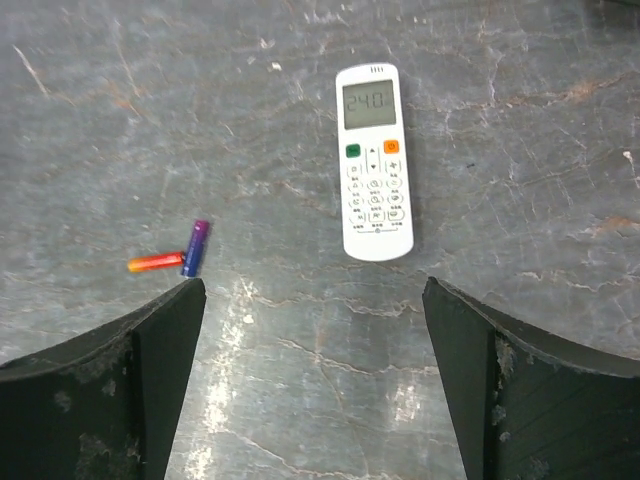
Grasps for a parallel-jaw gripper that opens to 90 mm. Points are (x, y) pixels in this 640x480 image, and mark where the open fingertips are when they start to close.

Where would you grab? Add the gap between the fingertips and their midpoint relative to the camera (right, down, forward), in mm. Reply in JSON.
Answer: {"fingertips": [[327, 168], [419, 161]], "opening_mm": 67, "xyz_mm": [40, -55, 286]}

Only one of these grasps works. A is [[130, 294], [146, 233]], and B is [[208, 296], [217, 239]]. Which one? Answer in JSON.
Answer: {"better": "A", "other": "misses"}

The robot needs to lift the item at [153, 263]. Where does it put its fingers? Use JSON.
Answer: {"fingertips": [[169, 238], [194, 293]]}

